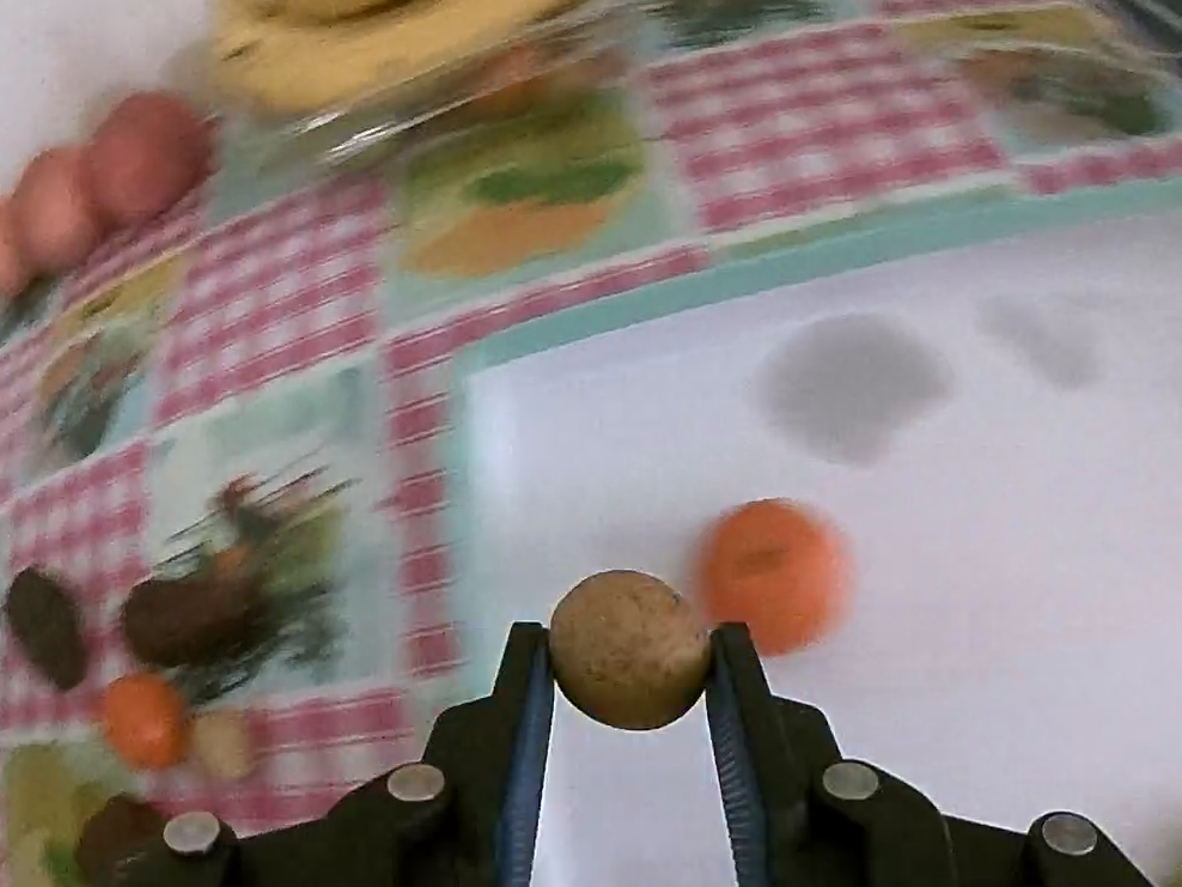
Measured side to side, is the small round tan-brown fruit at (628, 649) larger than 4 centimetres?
No.

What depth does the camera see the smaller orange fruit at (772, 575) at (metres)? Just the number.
0.163

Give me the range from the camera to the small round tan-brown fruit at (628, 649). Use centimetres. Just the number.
10.6

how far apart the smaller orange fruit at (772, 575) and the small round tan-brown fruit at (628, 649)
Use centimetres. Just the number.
6.6

